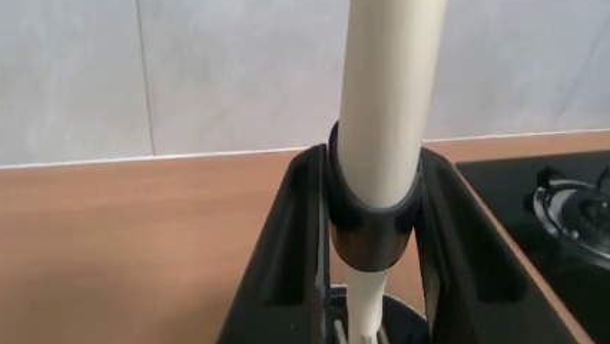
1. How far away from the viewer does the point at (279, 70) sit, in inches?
26.4
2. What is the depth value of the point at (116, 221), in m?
0.579
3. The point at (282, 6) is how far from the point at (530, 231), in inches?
18.8
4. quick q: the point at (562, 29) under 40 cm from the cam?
No.
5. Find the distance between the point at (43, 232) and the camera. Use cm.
55.0
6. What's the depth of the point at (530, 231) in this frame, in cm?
67.2
